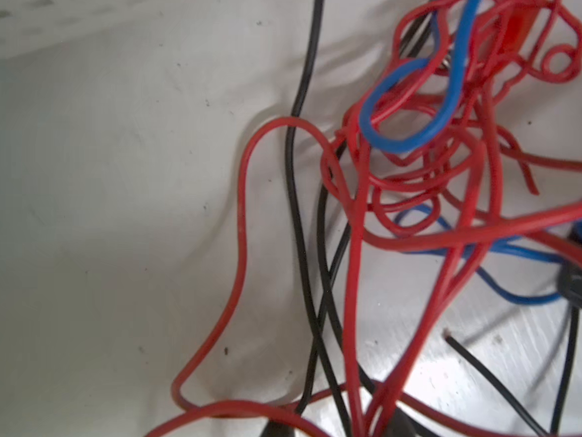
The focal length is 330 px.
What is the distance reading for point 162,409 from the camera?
0.428 feet

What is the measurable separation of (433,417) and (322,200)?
0.288 ft

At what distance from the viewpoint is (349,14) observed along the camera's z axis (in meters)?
0.135

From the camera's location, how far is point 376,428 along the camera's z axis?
0.248 ft

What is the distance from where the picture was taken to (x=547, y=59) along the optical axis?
0.132 m

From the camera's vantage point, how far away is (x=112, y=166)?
134 mm

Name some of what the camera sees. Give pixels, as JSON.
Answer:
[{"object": "black cable", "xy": [311, 43]}, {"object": "crumpled red cable", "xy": [244, 228]}]

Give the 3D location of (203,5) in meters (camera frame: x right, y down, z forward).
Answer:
(-0.032, -0.075, 0.136)

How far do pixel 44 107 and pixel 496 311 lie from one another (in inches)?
7.50

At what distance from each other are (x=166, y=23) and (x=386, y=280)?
0.125 m

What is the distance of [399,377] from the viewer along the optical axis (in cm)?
7.9

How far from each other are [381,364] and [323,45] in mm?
122

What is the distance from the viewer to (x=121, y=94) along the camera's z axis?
0.135m

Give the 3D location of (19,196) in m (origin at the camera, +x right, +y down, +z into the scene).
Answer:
(-0.095, -0.007, 0.134)

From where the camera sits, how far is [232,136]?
13.4cm
